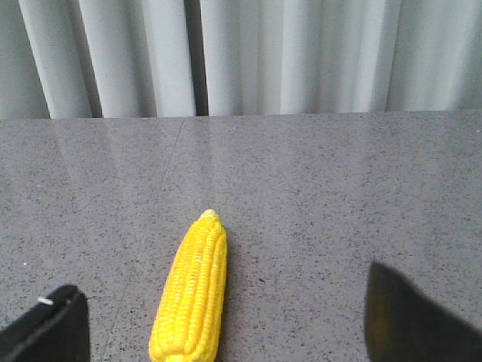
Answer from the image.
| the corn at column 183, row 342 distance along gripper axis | 15 centimetres |
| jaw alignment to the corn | 3 centimetres to the left, 13 centimetres down |
